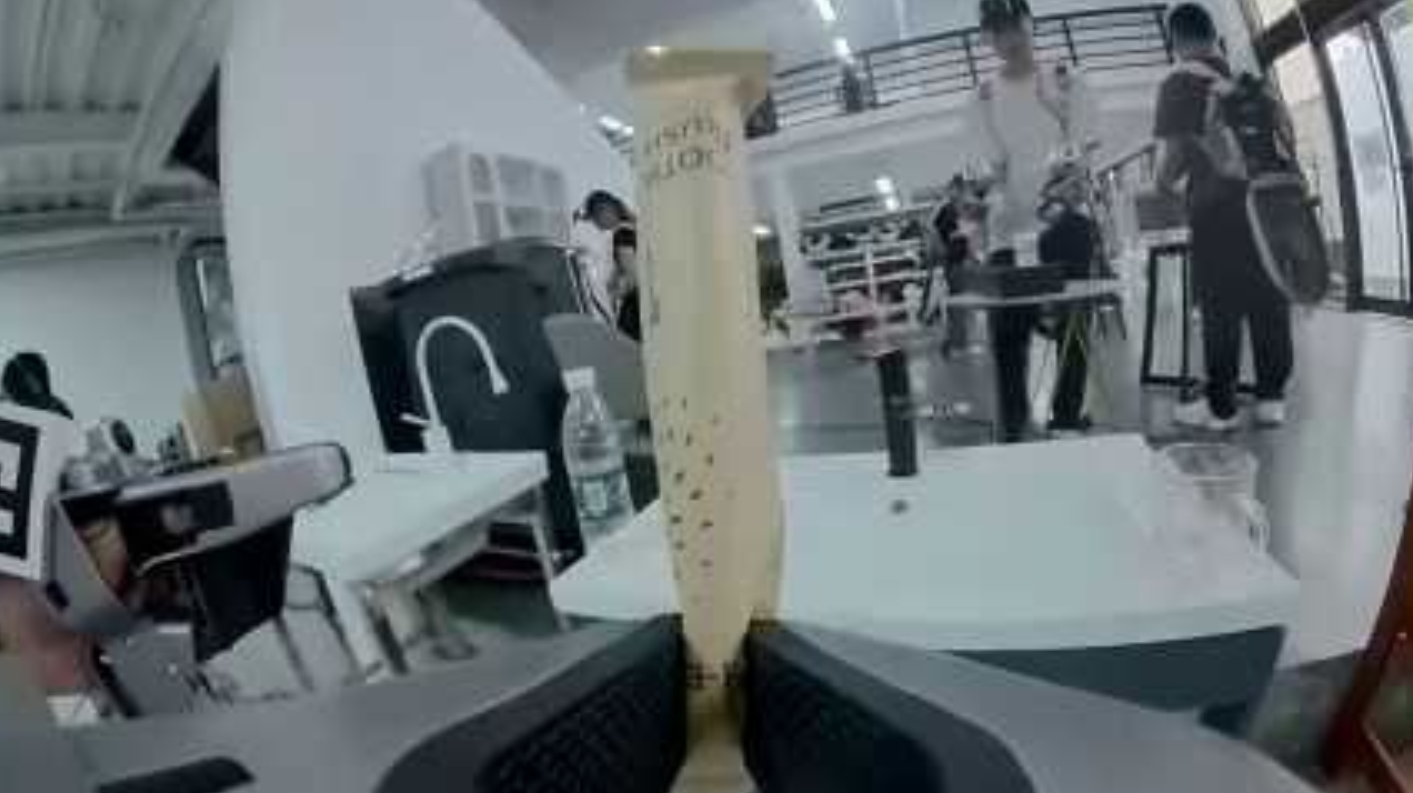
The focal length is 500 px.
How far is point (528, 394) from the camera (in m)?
1.339
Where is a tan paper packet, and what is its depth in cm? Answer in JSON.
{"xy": [701, 411], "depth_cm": 10.2}
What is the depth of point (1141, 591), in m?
0.297
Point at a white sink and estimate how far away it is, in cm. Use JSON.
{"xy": [1051, 534], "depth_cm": 41.3}
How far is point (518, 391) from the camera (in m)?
1.333
